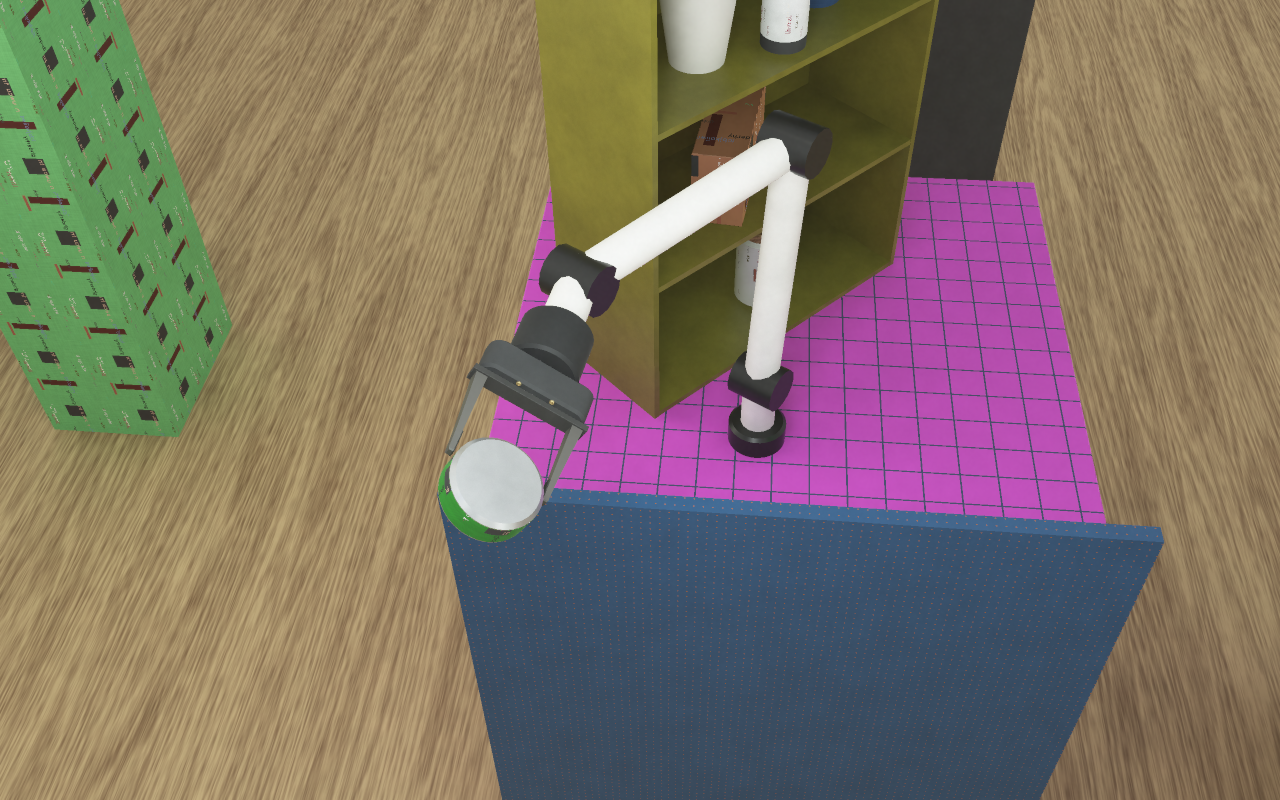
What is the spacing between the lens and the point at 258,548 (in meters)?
2.50

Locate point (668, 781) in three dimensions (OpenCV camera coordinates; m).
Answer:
(0.041, 0.549, 1.754)

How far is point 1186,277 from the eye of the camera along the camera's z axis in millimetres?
3044

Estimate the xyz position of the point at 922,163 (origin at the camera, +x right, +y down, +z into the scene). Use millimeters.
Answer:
(520, -436, 2245)

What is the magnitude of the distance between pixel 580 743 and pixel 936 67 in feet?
4.18

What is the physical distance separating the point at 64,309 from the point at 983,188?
179.2 cm

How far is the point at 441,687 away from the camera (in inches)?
89.52

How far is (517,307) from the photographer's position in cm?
300.5

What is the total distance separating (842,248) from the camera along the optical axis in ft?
5.81

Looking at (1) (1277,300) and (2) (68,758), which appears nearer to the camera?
(2) (68,758)

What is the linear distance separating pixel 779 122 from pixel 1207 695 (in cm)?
158.6

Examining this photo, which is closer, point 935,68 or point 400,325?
point 935,68

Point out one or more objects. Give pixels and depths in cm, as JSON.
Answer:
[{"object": "can", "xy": [490, 490], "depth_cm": 100.6}]

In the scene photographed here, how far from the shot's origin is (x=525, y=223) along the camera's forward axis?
323.6cm

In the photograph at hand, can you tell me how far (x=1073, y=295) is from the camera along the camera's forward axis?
3004 millimetres

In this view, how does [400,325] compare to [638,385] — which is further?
[400,325]

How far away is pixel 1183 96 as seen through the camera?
141.97 inches

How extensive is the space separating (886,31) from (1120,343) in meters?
1.61
